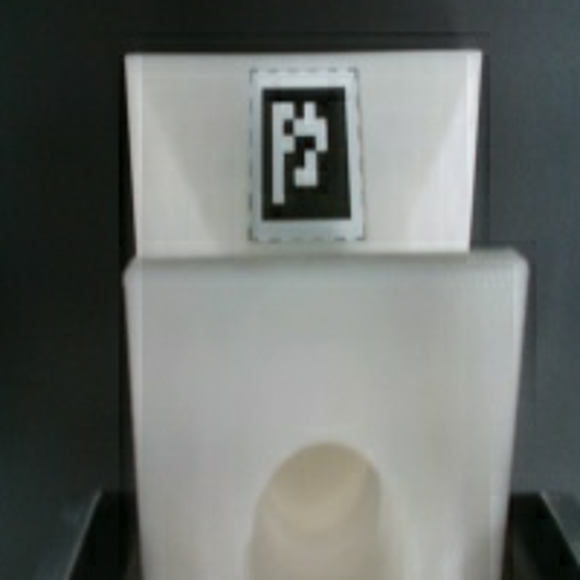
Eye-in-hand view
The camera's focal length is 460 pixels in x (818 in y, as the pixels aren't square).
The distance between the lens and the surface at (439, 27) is 4.7 inches.
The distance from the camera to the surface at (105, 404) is 5.3 inches.
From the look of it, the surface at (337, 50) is 4.7 inches from the camera.
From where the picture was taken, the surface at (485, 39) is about 4.8 inches away.
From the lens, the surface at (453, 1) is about 4.7 inches away.
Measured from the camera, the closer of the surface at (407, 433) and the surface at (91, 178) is the surface at (407, 433).
